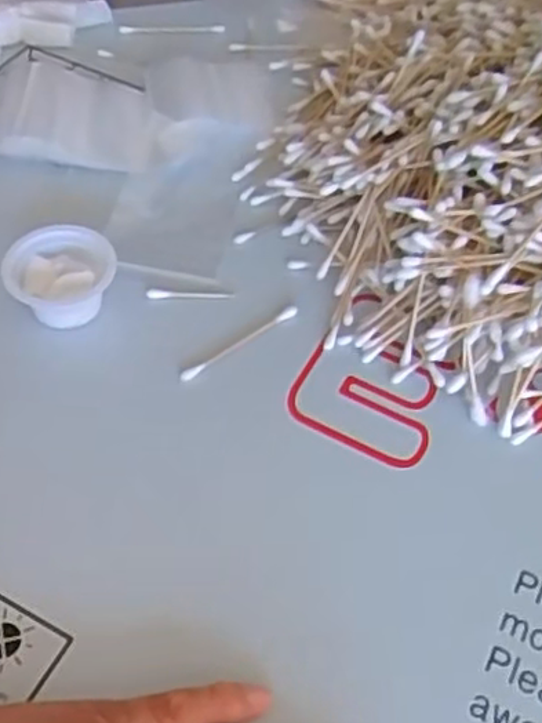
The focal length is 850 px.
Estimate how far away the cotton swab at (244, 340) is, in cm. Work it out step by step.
Edge pixels: (179, 379), (297, 307)
Actual size ≈ 6.9 cm
Apparent size = √((297 − 179)² + (379 − 307)²) = 138 px
Depth = focal length × actual size ÷ apparent size = 850 × 6.9 ÷ 138 = 42.5 cm
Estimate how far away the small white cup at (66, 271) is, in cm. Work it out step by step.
Edge pixels: (0, 272), (116, 272)
Actual size ≈ 5.9 cm
Apparent size = 116 − 0 = 116 px
Depth = focal length × actual size ÷ apparent size = 850 × 5.9 ÷ 116 = 43.2 cm
